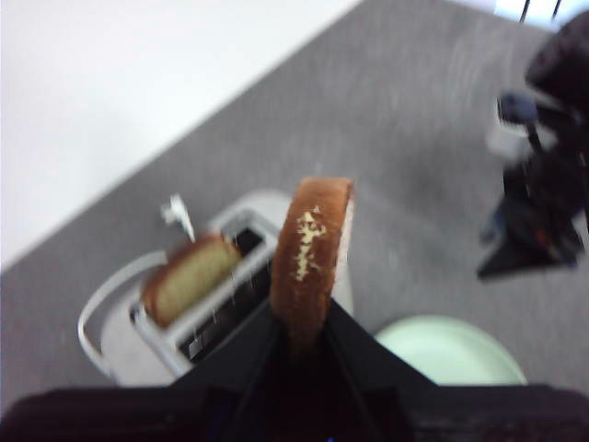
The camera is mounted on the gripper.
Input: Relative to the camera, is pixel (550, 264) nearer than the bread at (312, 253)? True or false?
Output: False.
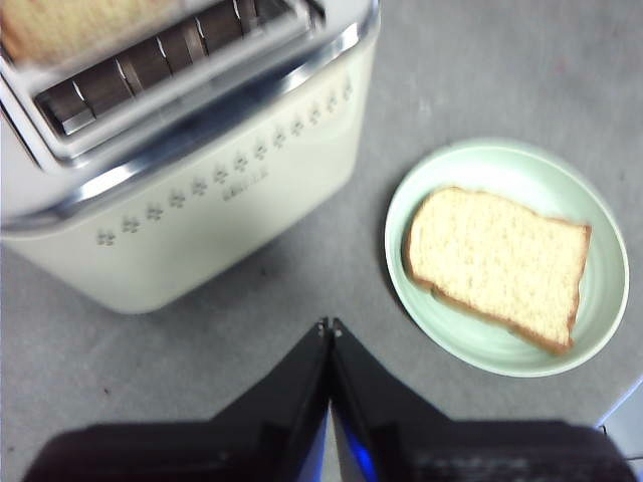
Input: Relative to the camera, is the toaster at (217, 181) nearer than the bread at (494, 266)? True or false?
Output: True.
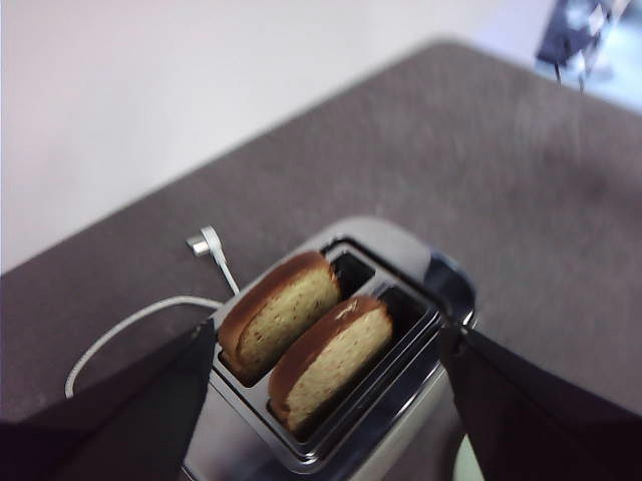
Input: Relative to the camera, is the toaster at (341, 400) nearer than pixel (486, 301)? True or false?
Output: True.
